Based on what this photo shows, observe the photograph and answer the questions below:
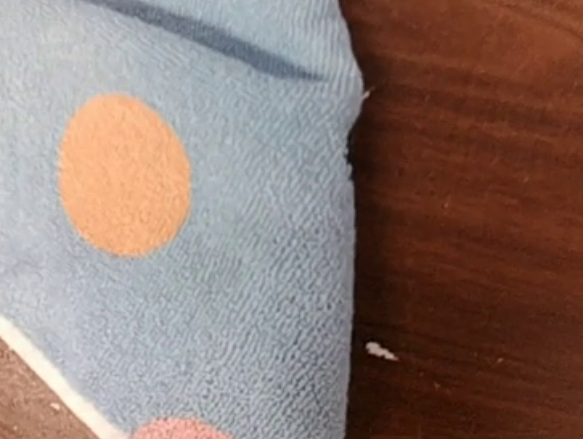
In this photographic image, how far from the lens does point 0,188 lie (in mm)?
157

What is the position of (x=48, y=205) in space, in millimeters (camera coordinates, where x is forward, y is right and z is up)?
(151, -72, 4)

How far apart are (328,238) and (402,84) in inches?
1.97

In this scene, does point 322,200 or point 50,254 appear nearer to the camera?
point 322,200

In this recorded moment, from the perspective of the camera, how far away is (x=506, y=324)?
0.138m

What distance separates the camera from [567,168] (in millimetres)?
137

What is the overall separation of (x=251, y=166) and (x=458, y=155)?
0.184 feet

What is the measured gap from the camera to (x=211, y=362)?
137 mm

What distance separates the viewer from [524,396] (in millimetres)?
136

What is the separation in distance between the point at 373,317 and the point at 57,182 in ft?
0.321

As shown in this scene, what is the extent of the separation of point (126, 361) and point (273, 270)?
0.170 feet

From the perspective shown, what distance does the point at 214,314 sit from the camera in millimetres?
137

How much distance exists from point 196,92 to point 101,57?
1.29 inches

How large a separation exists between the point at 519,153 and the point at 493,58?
2.8 cm

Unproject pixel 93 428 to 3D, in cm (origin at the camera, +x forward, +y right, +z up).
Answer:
(14.7, -6.0, -6.2)

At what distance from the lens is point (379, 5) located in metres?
0.147

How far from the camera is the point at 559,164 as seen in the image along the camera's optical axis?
138mm

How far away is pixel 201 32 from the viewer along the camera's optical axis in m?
0.146

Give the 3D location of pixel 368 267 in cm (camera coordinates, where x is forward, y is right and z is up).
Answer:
(14.4, 2.0, -1.3)
